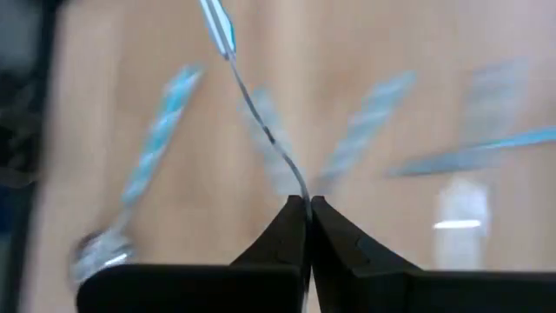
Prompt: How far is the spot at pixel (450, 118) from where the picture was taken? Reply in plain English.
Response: The spot at pixel (450, 118) lies at roughly 27.9 cm from the camera.

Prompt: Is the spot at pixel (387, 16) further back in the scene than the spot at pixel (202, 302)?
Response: yep

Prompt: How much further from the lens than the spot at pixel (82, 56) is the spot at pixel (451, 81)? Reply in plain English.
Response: From the camera, the spot at pixel (451, 81) is more distant than the spot at pixel (82, 56) by 4.7 cm.

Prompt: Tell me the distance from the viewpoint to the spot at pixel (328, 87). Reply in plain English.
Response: From the viewpoint of this photo, the spot at pixel (328, 87) is 26.6 cm away.

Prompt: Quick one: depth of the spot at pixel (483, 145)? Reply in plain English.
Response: The camera's distance to the spot at pixel (483, 145) comes out to 27.9 cm.

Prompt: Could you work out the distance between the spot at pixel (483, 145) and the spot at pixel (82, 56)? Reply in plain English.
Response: The vector from the spot at pixel (483, 145) to the spot at pixel (82, 56) has a length of 38.4 cm.

